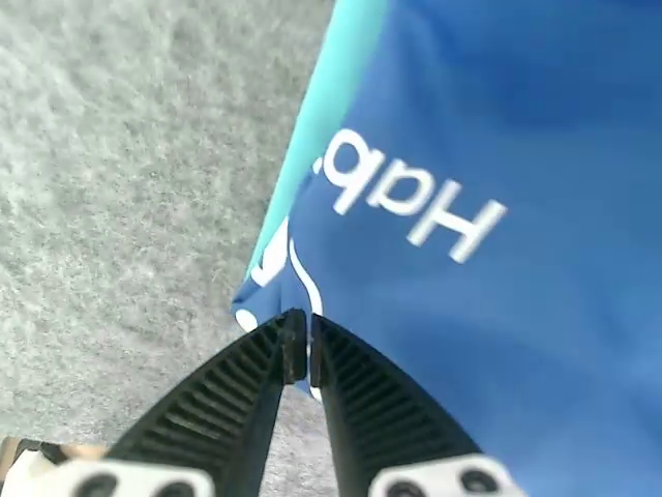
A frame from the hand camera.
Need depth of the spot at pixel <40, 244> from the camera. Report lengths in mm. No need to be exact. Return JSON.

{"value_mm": 188}

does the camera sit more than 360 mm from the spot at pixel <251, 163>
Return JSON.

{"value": false}

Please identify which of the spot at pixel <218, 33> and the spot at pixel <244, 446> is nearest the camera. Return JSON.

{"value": "spot at pixel <244, 446>"}

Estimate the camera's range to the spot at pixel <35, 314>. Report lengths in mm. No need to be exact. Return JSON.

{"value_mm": 208}

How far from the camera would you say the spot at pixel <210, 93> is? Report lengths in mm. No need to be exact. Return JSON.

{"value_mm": 151}

